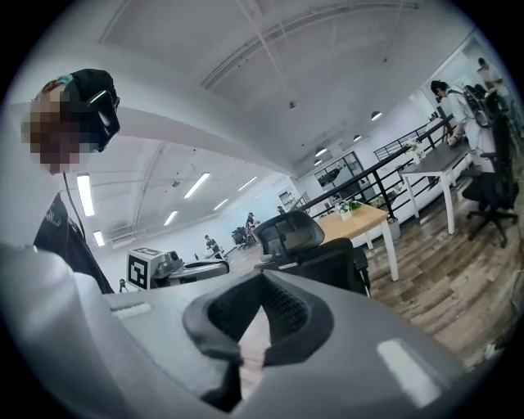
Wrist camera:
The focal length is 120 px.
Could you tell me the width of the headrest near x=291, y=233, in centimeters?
18.2
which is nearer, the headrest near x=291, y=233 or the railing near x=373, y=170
headrest
